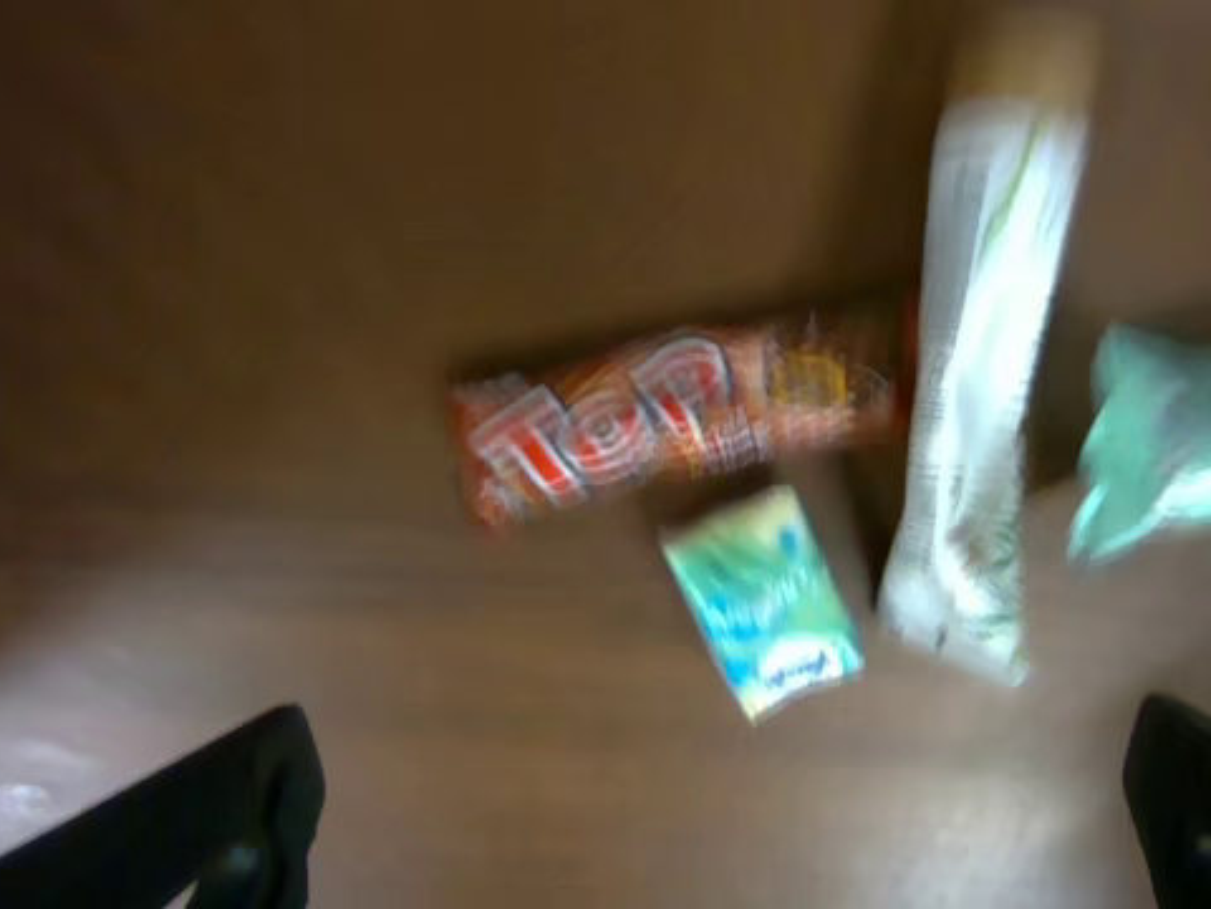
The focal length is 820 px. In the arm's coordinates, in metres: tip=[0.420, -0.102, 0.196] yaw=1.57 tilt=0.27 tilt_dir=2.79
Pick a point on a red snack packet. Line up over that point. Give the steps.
Red snack packet: pixel (707, 400)
Spot straight below the gripper: (674, 441)
Gap right in the picture ≈ 0.012 m
Gap up in the picture ≈ 0.014 m
Picture right, in the arm's axes = (cos(yaw), sin(yaw)) = (cos(1.57), sin(1.57)) = (0.001, 1.000)
Picture up, in the arm's axes = (-sin(yaw), cos(yaw)) = (-1.000, 0.001)
Move = gap right * picture right + gap up * picture up = 0.012 * (0.001, 1.000) + 0.014 * (-1.000, 0.001) = (-0.014, 0.012) m
New position = tip + move = (0.420, -0.102) + (-0.014, 0.012) = (0.406, -0.090) m
Distance to move = sqrt((-0.014)^2 + 0.012^2) = 0.018 m
Lined up already (within 0.02 m)? 0.018 < 0.02, so yes
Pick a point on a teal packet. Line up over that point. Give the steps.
Teal packet: pixel (745, 559)
Spot straight below the gripper: (674, 441)
Gap right in the picture ≈ 0.025 m
Gap up in the picture ≈ -0.042 m
Picture right, in the arm's axes = (cos(yaw), sin(yaw)) = (cos(1.57), sin(1.57)) = (0.001, 1.000)
Picture up, in the arm's axes = (-sin(yaw), cos(yaw)) = (-1.000, 0.001)
Move = gap right * picture right + gap up * picture up = 0.025 * (0.001, 1.000) + (-0.042) * (-1.000, 0.001) = (0.042, 0.025) m
New position = tip + move = (0.420, -0.102) + (0.042, 0.025) = (0.462, -0.077) m
Distance to move = sqrt(0.042^2 + 0.025^2) = 0.049 m
Lined up already (within 0.02 m)? 0.049 >= 0.02, so no
